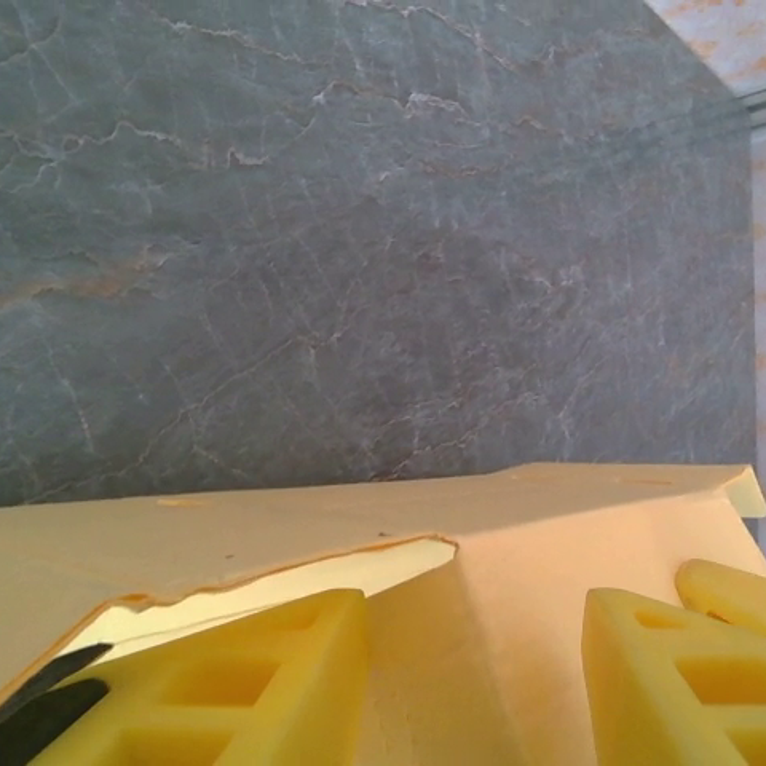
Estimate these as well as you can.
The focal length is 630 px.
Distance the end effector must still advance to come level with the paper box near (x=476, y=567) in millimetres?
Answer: 14 millimetres
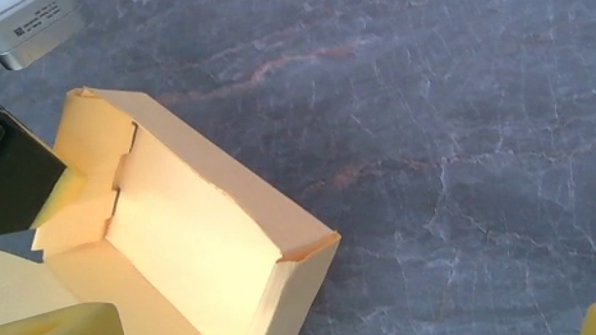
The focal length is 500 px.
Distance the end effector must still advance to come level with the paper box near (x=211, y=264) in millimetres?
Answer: 141 millimetres
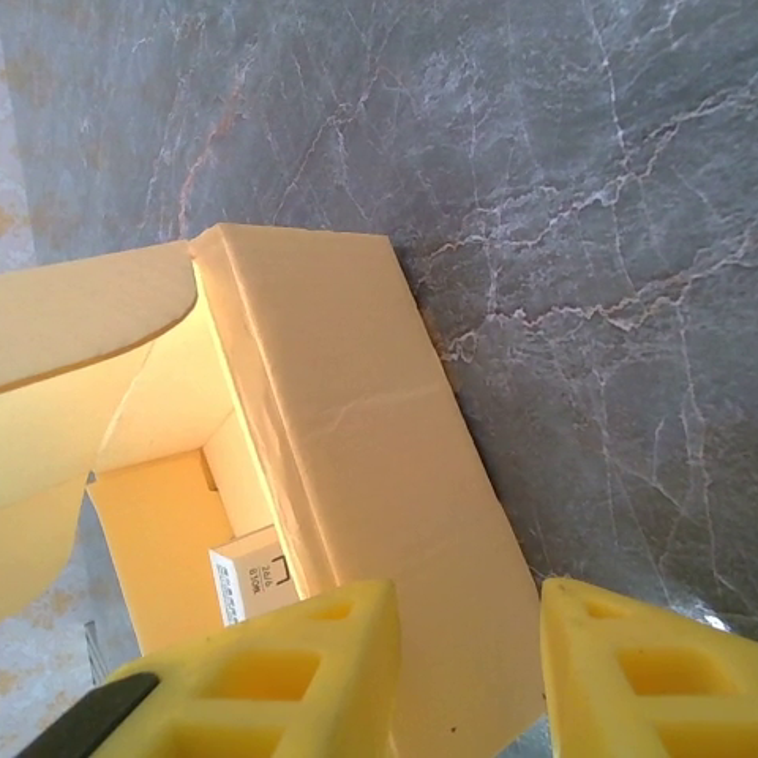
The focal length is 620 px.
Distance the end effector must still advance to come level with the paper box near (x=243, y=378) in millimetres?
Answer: 26 millimetres
